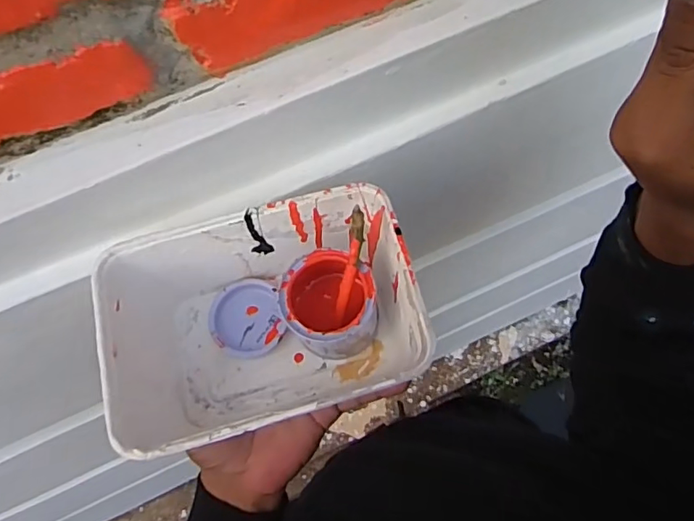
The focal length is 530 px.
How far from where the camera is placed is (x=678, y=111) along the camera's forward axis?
0.545 ft

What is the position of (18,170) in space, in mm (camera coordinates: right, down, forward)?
(-175, -48, 297)

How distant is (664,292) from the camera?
11.95 inches

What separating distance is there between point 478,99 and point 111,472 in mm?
1572

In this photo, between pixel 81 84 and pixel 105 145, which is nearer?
pixel 81 84

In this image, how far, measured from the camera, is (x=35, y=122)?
0.277 m

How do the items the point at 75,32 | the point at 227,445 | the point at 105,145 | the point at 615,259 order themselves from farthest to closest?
the point at 227,445, the point at 615,259, the point at 105,145, the point at 75,32

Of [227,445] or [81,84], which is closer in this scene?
[81,84]

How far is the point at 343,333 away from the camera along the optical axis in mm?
301

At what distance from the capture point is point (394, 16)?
30.5cm

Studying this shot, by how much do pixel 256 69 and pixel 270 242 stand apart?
105 mm

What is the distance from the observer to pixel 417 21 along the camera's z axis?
0.303 m

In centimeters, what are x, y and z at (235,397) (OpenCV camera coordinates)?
(-7.2, 8.9, 35.1)

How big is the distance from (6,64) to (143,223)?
4.68 inches

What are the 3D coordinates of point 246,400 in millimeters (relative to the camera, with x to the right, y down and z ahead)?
(-65, 91, 350)

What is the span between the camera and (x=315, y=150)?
348 millimetres

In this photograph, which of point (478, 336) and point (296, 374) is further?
point (478, 336)

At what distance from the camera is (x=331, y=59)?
30.1 centimetres

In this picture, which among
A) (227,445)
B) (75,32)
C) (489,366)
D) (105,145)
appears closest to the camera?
(75,32)

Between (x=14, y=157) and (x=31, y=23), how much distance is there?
86 mm

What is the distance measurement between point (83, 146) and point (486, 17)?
0.775 feet

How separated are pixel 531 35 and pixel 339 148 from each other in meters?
0.142

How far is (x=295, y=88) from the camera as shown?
29.9 cm
